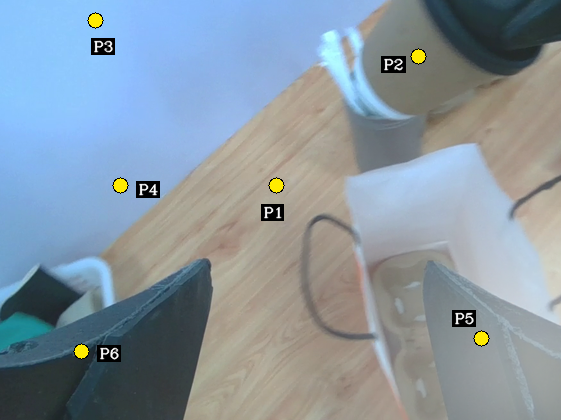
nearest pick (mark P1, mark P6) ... mark P6
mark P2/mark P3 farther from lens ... mark P3
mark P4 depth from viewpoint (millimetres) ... 662
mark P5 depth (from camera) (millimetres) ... 90
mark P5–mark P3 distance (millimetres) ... 543
